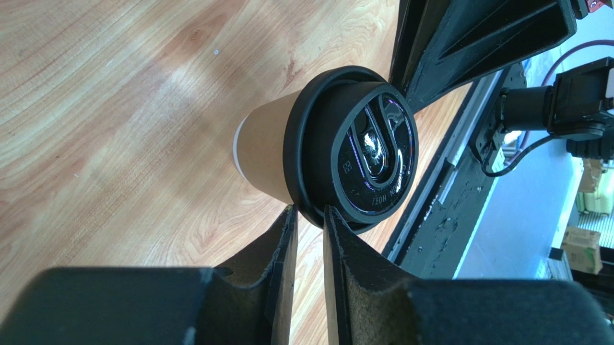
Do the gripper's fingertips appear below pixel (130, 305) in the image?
No.
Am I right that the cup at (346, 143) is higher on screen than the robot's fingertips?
Yes.
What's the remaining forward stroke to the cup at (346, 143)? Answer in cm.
2.0 cm.
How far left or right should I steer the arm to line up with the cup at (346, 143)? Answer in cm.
1.6 cm right.
